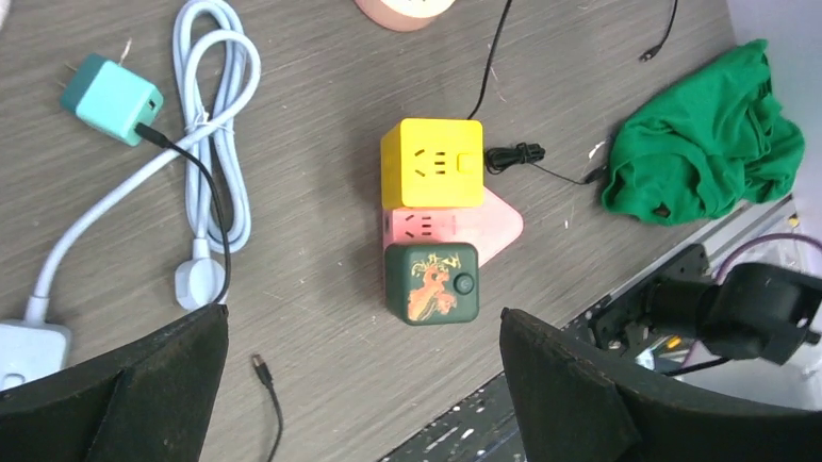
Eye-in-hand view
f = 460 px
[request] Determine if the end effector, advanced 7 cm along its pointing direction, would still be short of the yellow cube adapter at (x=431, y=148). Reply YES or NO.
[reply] YES
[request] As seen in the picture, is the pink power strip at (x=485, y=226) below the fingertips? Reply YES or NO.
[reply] NO.
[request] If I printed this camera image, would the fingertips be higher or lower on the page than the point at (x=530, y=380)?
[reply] In the camera image, the fingertips appear higher than the point at (x=530, y=380).
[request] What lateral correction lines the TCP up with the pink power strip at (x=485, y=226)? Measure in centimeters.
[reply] From here, 9.8 cm to the right.
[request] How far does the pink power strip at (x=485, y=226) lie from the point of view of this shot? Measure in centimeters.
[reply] I'd say 38.4 cm.
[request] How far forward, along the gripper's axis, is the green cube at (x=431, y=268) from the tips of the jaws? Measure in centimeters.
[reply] Still 11.4 cm.
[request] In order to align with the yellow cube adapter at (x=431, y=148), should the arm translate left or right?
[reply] Pretty sure it's right.
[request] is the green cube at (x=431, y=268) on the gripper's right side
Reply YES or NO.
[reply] YES
